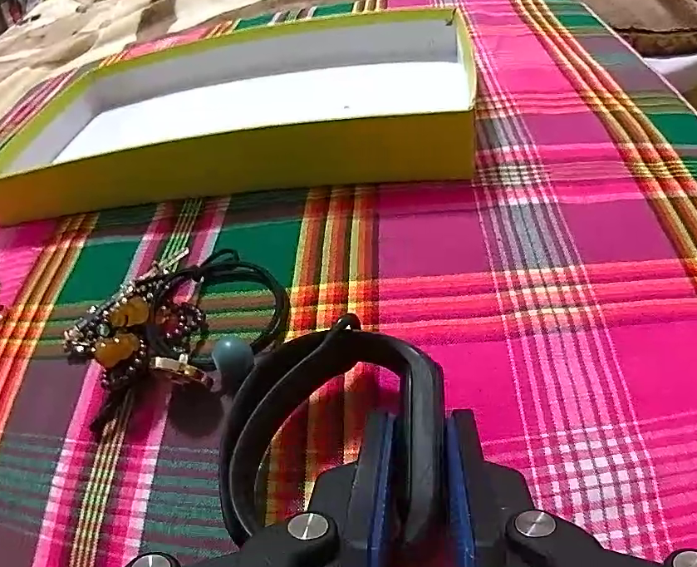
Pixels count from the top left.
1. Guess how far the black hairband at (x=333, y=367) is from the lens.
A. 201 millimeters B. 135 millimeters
B
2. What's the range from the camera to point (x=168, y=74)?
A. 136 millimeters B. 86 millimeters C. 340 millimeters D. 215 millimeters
C
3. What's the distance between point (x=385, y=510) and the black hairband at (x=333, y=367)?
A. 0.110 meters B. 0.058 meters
B
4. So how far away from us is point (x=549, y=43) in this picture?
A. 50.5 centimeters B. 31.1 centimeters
B
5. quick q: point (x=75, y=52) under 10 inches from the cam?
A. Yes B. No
B
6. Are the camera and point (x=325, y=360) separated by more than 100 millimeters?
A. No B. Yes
B
